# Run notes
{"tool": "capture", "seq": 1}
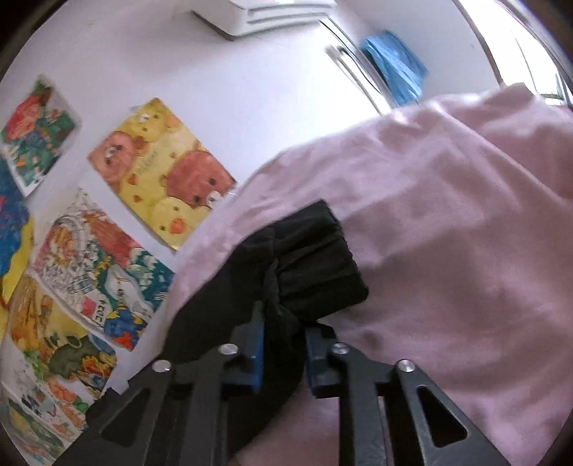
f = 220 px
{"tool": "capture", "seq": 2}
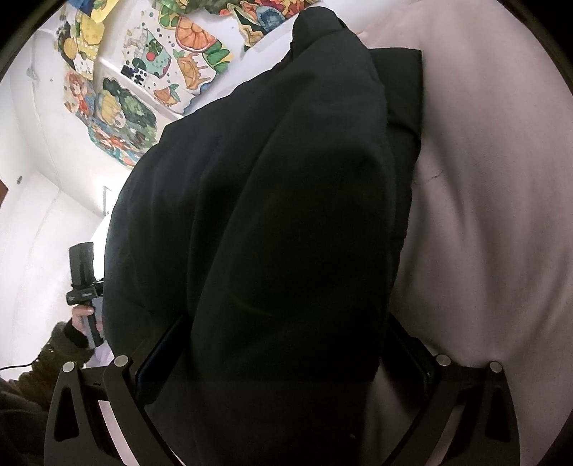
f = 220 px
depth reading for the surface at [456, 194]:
6.3 centimetres
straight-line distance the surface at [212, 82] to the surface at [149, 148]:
41.6 centimetres
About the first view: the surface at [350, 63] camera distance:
71.2 centimetres
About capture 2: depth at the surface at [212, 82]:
37.8 centimetres
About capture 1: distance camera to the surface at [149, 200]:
43.4 centimetres
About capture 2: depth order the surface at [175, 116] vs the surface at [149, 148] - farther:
the surface at [149, 148]
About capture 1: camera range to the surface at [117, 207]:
39.2 centimetres
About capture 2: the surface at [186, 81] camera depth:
37.5 centimetres
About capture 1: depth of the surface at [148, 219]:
43.8 centimetres
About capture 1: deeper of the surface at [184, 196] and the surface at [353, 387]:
the surface at [184, 196]
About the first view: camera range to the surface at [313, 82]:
64.9 centimetres
